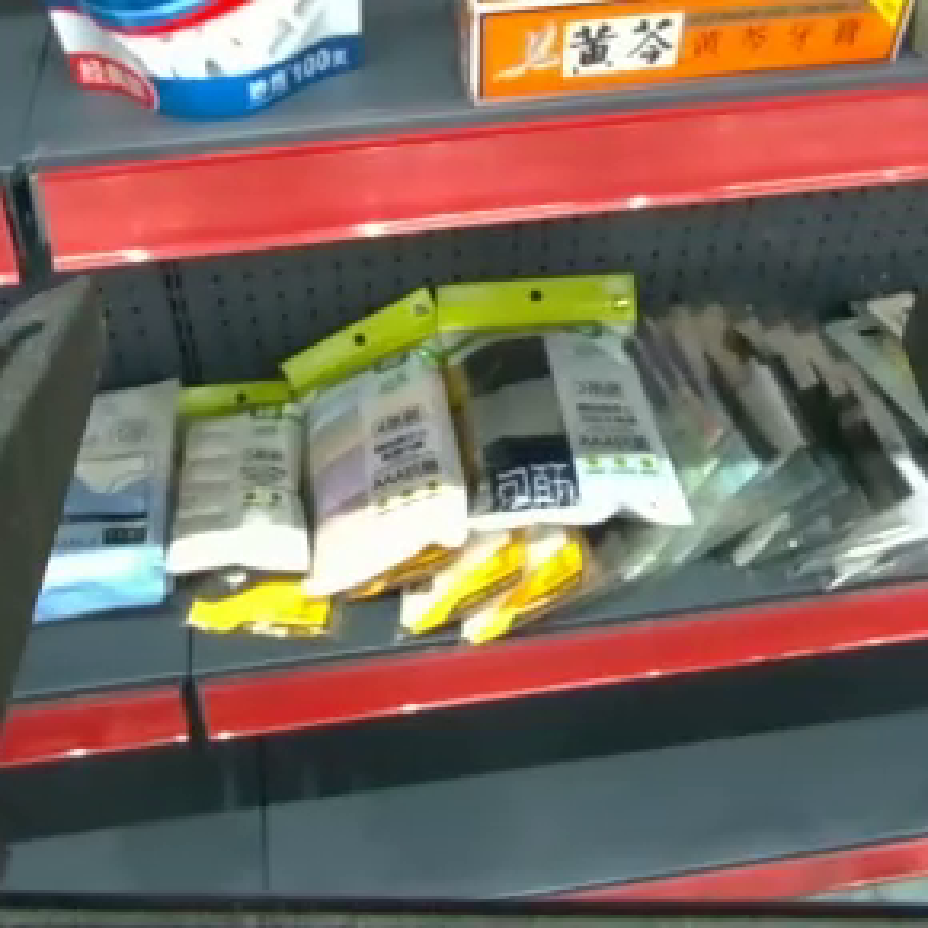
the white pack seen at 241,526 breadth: 9 cm
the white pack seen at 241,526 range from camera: 74 cm
